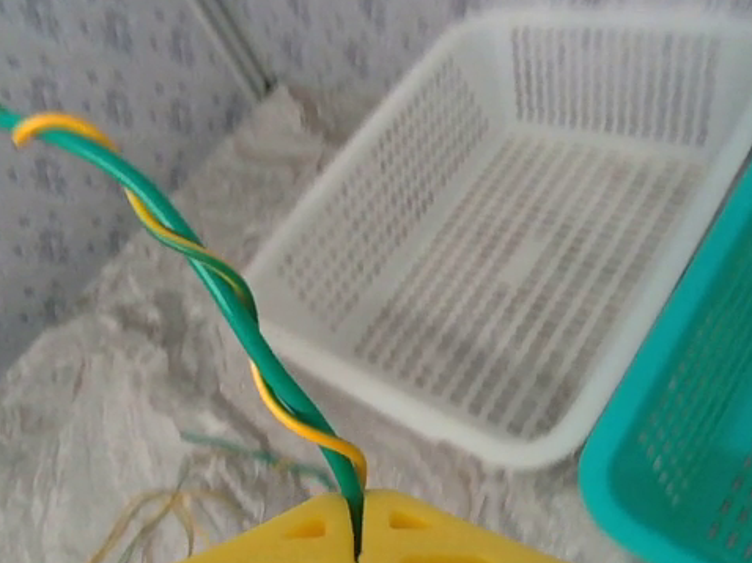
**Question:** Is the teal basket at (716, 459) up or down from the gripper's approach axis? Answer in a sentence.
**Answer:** To aim directly at the teal basket at (716, 459), the end effector must shift, in its own frame, down.

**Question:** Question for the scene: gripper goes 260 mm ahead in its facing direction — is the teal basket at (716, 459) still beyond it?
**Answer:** no

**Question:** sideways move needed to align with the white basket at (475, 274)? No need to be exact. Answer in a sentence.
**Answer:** Compared with the fingertips, the white basket at (475, 274) sits off to the side by 10 cm to the right.

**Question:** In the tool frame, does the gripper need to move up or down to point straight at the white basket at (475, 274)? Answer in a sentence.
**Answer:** In the gripper's frame, the vertical direction toward the white basket at (475, 274) is down.

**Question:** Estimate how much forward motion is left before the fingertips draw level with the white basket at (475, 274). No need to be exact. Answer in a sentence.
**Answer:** Ignoring sideways offset, the white basket at (475, 274) is ahead of the fingertips along the approach axis by 38 cm.

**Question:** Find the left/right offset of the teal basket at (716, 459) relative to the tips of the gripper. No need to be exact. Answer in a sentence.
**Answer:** In the left-right direction, the teal basket at (716, 459) is displaced from the claw by 21 cm to the right.

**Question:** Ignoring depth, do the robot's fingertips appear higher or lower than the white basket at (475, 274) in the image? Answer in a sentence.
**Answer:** In the image, the robot's fingertips appear lower than the white basket at (475, 274).

